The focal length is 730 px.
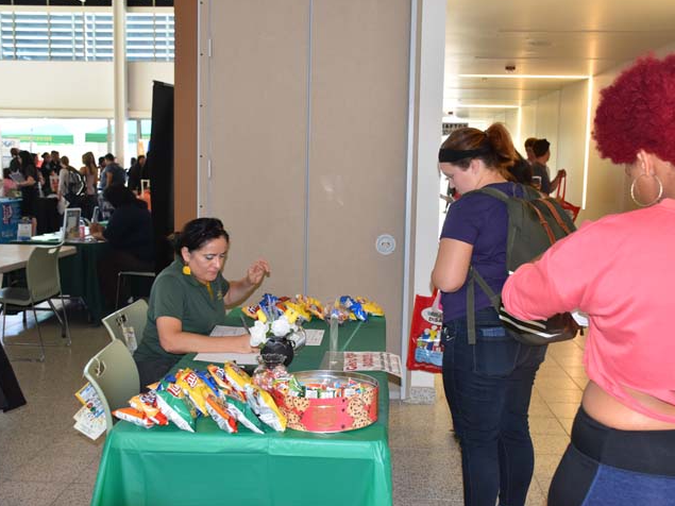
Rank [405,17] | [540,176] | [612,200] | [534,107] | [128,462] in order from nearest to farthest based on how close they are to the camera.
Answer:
[128,462] → [405,17] → [540,176] → [612,200] → [534,107]

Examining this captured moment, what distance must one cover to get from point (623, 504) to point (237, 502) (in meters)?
0.97

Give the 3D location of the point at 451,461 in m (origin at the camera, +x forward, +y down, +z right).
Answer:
(3.70, 1.05, 0.57)

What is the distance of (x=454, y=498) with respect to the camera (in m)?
3.29

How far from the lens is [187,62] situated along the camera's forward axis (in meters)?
4.43

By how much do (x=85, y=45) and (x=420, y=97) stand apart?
50.7 feet

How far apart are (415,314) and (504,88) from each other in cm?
1433

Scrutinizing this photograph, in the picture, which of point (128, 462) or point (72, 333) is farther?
point (72, 333)

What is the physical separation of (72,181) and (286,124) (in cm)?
880

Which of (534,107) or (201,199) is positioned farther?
(534,107)

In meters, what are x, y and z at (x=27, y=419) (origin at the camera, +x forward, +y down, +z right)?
(4.19, 0.96, -1.79)

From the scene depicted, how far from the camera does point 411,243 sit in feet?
14.5

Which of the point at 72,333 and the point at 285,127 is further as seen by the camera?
the point at 72,333

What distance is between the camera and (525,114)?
73.1 ft

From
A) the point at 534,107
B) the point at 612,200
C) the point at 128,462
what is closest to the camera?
the point at 128,462

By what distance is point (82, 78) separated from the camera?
58.2 ft

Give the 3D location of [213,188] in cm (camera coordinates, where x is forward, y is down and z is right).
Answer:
(452, -40, -77)

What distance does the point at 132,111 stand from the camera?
57.5ft

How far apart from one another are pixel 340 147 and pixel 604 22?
5.67 meters

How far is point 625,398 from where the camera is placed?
4.40 ft

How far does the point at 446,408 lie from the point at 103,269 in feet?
11.3

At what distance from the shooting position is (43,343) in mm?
5768

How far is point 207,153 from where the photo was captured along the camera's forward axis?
449 centimetres
